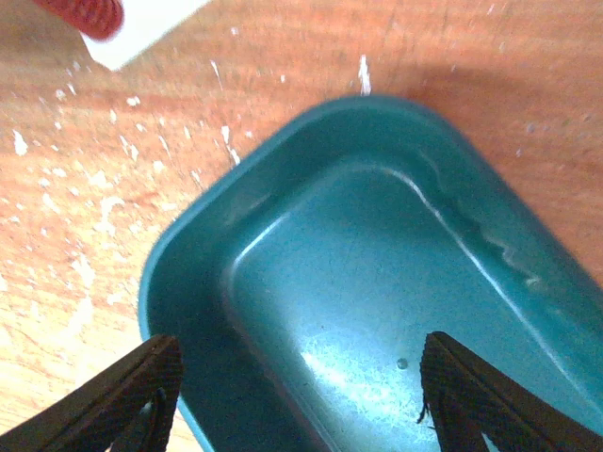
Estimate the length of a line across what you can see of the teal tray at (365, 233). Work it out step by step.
Real span ~ 17.7 cm
Opposite edges: (143, 274), (586, 274)
Apparent span = 586 - 143 = 443 px
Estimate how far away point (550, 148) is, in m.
0.188
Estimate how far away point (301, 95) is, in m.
0.220
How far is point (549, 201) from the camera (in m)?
0.187
